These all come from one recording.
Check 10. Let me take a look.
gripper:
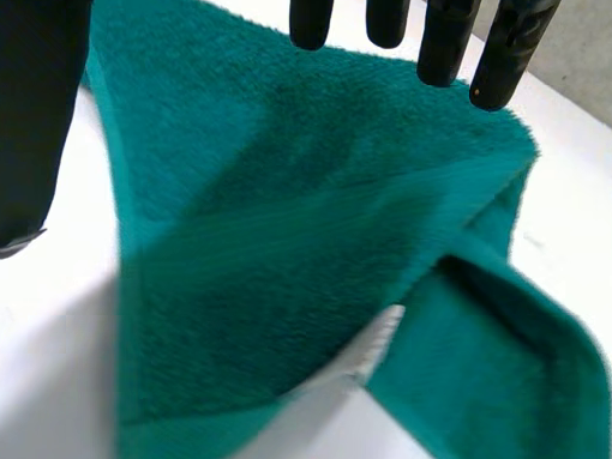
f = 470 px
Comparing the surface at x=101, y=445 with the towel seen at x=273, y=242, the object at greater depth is the towel seen at x=273, y=242.
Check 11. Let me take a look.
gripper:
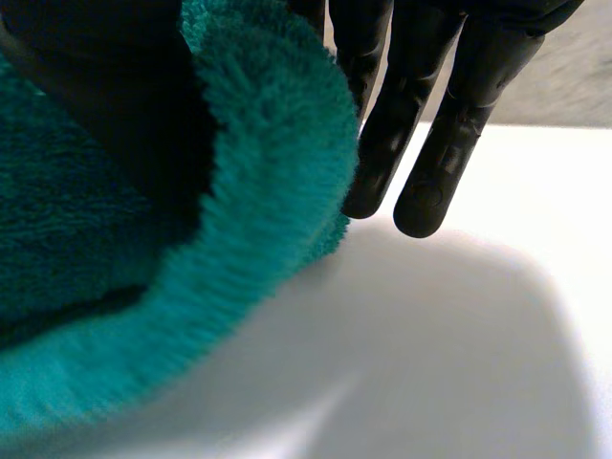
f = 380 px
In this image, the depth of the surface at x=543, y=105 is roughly 49.9 cm.
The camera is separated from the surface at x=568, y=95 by 48.1 cm.
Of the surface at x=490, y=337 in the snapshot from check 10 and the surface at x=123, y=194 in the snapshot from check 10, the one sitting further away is the surface at x=490, y=337 in the snapshot from check 10.
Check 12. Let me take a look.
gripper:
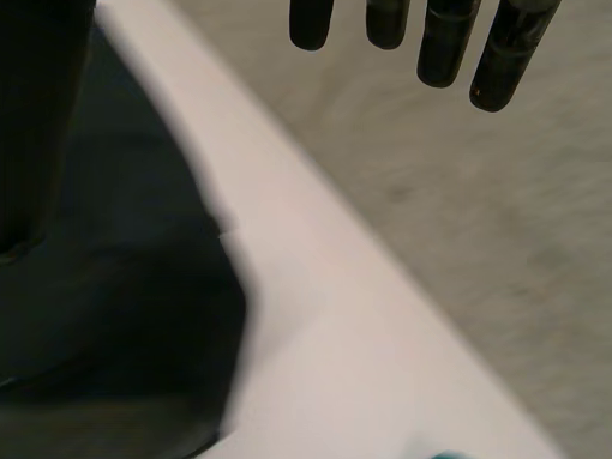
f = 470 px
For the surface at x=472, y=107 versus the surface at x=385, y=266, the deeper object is the surface at x=385, y=266.
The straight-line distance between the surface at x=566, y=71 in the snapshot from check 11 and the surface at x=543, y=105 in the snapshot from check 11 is 4.6 cm.
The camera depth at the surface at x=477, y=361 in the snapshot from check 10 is 23.3 cm.
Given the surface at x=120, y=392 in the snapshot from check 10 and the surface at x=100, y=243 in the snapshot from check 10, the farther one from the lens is the surface at x=100, y=243 in the snapshot from check 10.
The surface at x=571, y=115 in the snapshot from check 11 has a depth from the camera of 48.6 cm.
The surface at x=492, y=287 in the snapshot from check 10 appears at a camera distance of 26.2 cm.
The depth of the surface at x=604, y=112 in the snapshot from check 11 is 46.8 cm.
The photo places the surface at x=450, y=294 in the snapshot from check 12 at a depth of 65.1 cm.
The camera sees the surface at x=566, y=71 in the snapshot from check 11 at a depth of 47.4 cm.
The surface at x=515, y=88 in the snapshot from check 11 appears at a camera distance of 50.9 cm.
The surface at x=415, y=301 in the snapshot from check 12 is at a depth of 66.9 cm.
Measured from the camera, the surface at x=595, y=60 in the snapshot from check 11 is 45.6 cm away.
